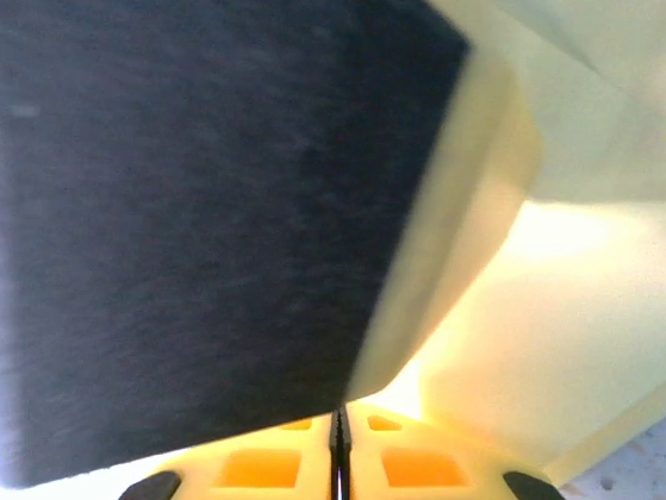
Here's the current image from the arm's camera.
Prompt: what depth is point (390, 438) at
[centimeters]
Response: 7.2 cm.

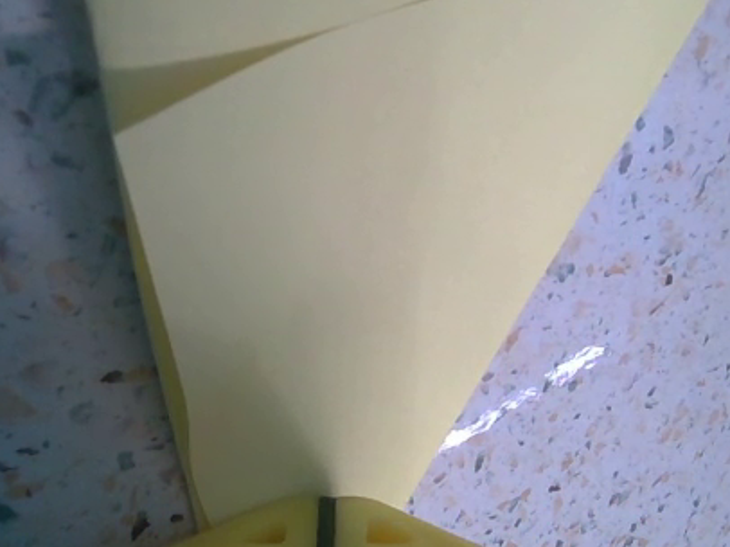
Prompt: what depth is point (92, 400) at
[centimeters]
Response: 7.0 cm.

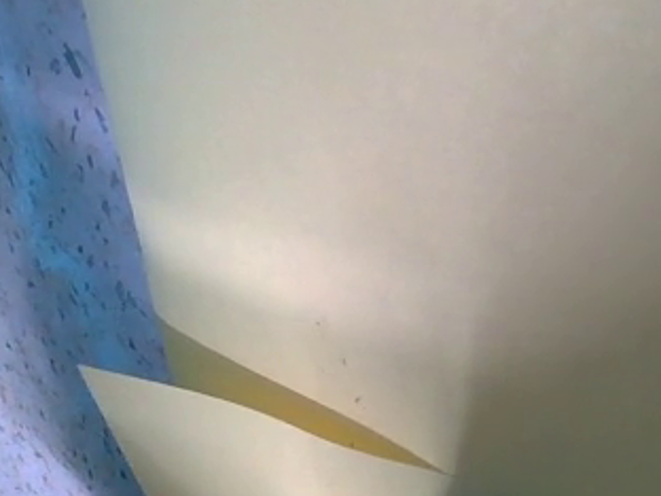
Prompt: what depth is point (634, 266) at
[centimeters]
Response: 6.2 cm.

